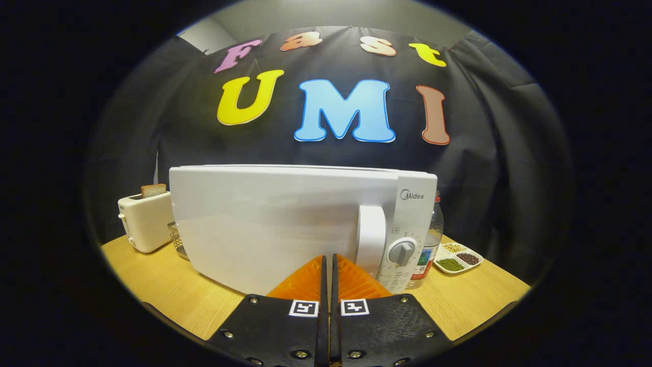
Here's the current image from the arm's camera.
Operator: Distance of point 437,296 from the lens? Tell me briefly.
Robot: Maybe 197mm.
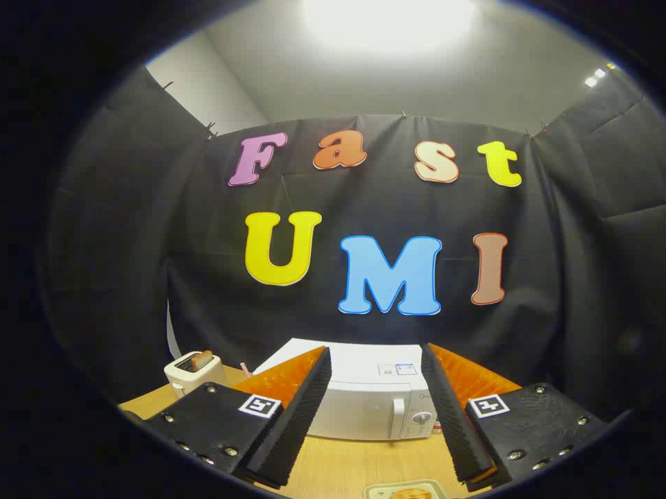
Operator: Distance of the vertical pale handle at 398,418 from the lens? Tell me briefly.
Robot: Maybe 320mm.
